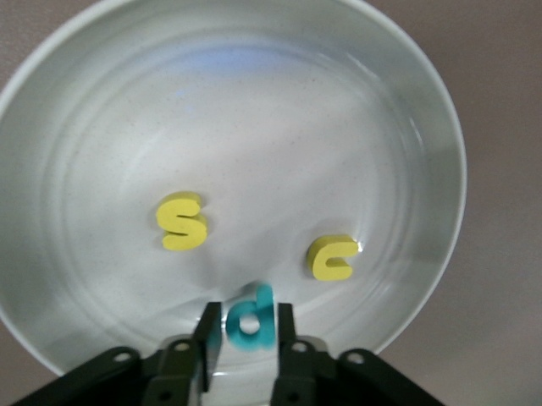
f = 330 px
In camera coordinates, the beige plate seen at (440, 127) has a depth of 13.6 centimeters.
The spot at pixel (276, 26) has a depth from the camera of 11.3 centimeters.
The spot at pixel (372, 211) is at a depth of 16.3 centimeters.
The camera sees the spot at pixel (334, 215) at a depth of 16.1 centimeters.
